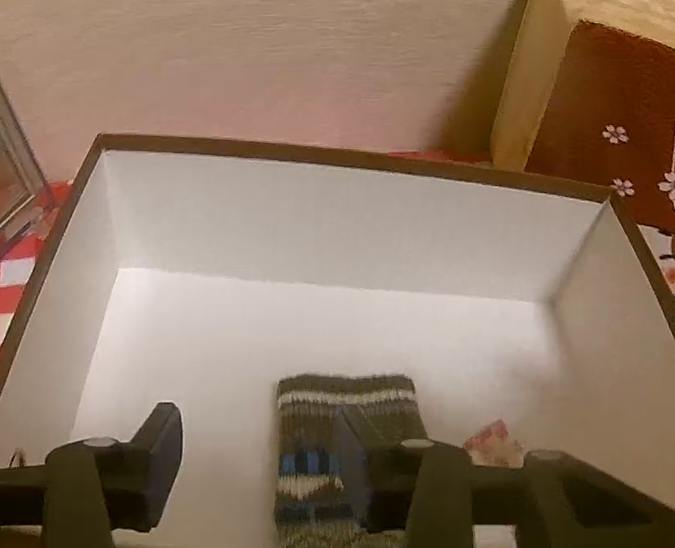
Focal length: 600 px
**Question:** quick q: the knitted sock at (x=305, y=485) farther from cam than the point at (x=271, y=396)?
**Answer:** no

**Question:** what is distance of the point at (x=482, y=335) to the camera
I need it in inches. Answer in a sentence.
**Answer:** From where the picture was taken, the point at (x=482, y=335) is about 16.9 in away.

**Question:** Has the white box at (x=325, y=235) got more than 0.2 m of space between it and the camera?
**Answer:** yes

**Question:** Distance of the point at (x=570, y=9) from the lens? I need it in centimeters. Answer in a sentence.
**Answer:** The distance from the camera to the point at (x=570, y=9) is 33.9 cm.

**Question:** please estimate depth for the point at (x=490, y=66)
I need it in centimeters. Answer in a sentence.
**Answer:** Relative to the camera, the point at (x=490, y=66) sits at a depth of 55.4 cm.

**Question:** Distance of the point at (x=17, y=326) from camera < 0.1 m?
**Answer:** no

